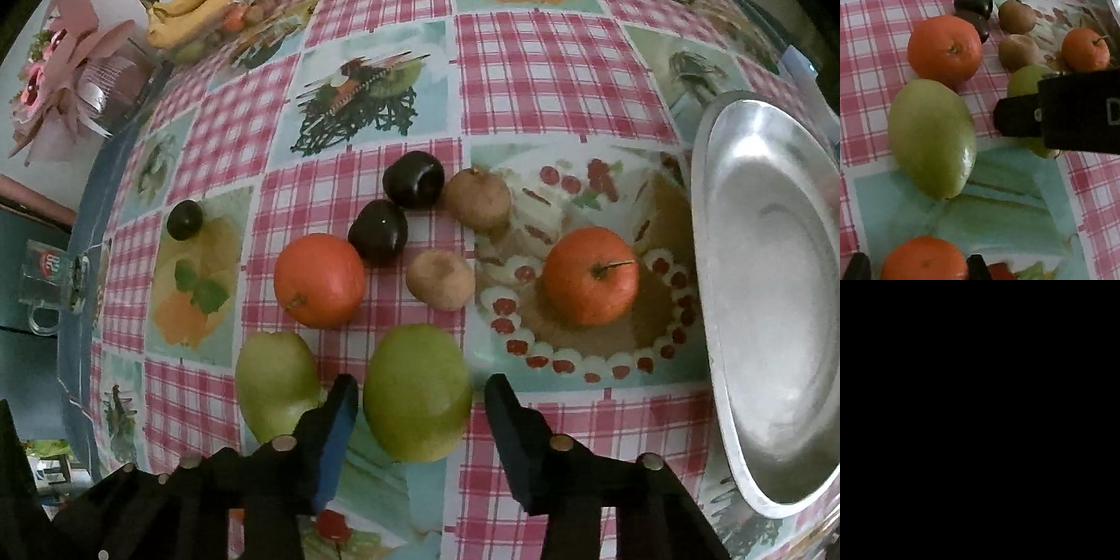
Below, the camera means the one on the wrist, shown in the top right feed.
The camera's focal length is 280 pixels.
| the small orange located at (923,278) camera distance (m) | 0.090 |
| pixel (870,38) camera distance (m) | 0.160 |
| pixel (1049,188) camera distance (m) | 0.156 |
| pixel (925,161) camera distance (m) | 0.109 |
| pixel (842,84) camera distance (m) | 0.142 |
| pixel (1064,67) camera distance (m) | 0.200 |
